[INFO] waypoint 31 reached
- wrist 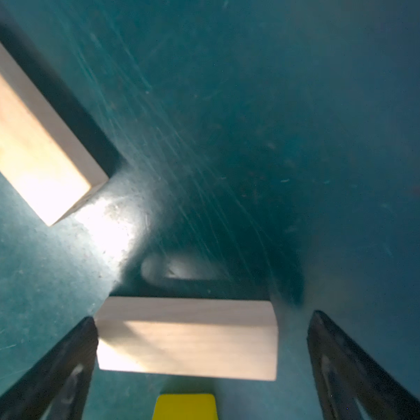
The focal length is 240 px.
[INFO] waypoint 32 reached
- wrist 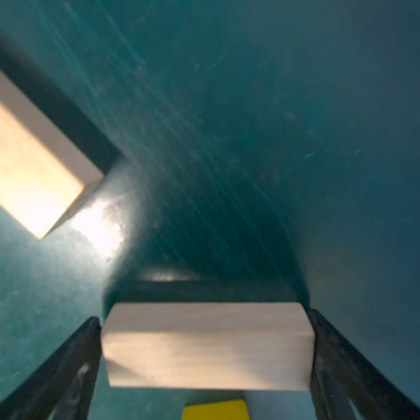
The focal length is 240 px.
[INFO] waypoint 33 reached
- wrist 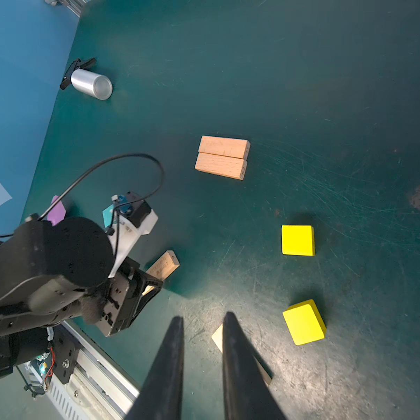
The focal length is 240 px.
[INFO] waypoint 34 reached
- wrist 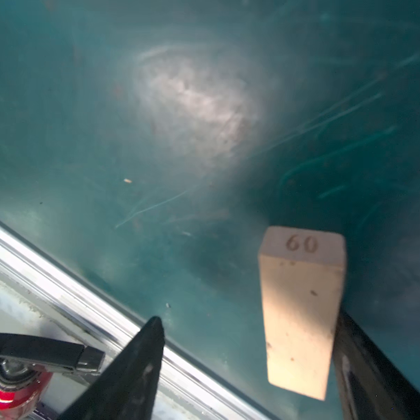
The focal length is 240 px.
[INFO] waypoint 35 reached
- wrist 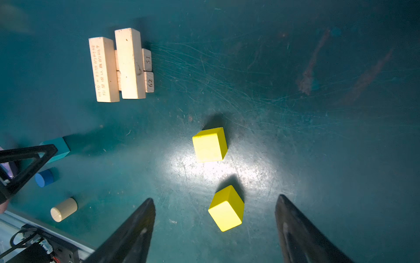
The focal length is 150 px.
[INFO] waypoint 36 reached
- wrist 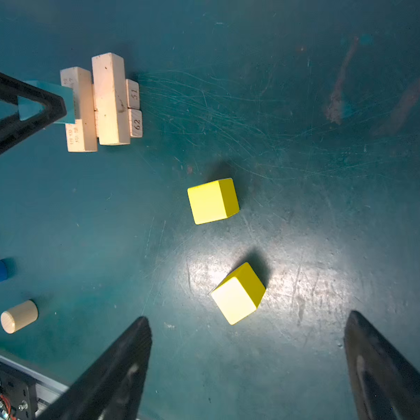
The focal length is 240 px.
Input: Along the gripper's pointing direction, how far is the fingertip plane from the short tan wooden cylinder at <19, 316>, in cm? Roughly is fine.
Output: 16 centimetres.
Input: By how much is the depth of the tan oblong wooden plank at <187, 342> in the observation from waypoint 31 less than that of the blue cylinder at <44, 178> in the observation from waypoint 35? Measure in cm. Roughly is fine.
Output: 21 centimetres.
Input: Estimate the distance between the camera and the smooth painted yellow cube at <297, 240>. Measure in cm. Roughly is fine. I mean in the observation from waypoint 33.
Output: 25 centimetres.
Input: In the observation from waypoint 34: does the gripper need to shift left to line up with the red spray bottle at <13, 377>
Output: Yes.
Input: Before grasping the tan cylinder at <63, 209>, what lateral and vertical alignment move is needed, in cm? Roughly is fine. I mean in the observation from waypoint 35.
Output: Left 29 centimetres and down 19 centimetres.
